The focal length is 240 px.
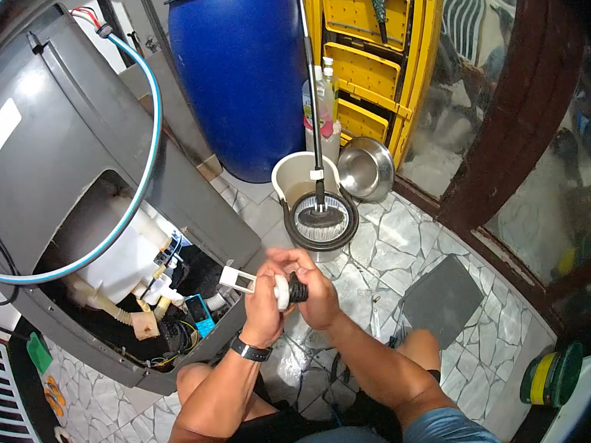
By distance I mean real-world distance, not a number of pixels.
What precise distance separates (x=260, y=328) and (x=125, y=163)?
34.1cm

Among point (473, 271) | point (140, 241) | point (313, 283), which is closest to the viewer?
point (313, 283)

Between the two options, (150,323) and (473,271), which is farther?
(473,271)

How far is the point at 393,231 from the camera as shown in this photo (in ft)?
3.281

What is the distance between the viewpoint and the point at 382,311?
827 mm

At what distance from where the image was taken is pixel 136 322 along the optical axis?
0.425 m

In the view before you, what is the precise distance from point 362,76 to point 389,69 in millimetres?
132

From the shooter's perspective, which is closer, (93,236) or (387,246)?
(93,236)

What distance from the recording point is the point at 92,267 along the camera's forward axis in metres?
0.365

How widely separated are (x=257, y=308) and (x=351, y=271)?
673mm

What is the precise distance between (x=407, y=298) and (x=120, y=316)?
3.181 feet

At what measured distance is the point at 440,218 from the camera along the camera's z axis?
993 millimetres

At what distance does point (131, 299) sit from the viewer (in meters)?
0.502

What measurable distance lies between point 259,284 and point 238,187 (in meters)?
0.921

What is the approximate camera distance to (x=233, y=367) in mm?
296

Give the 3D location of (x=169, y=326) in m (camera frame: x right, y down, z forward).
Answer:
(-0.403, 0.345, 0.633)

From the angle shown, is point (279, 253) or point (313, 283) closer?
point (313, 283)

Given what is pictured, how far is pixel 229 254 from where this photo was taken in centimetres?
45.2

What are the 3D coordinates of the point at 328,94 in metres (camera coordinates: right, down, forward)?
(0.127, -0.460, 0.763)

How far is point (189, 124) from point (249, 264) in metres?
0.784

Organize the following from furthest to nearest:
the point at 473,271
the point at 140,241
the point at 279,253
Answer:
the point at 473,271, the point at 140,241, the point at 279,253

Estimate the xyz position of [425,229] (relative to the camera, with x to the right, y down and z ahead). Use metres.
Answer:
(0.616, 0.037, 0.997)

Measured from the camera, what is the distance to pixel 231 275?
323 mm
